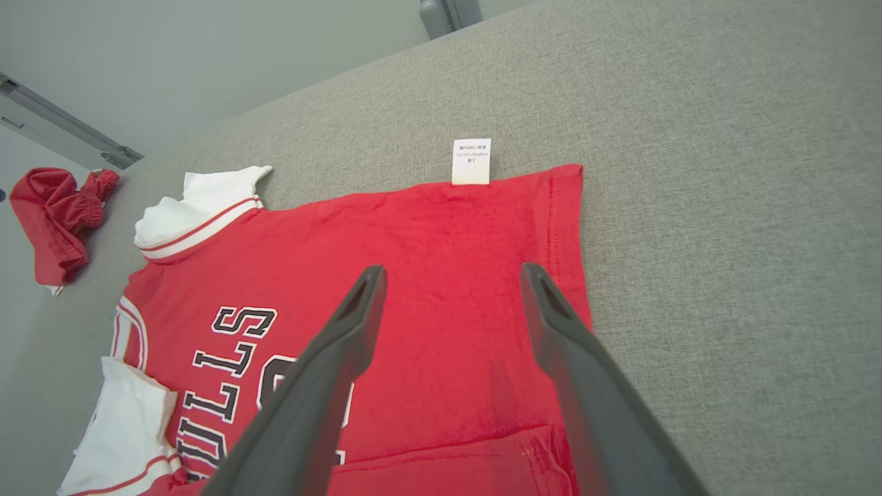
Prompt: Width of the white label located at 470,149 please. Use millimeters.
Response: 25 mm

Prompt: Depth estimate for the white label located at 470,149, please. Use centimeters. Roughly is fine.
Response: 23 cm

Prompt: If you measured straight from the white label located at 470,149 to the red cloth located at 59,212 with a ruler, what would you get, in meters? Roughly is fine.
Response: 0.55 m

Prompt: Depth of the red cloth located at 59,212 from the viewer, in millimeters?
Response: 419 mm

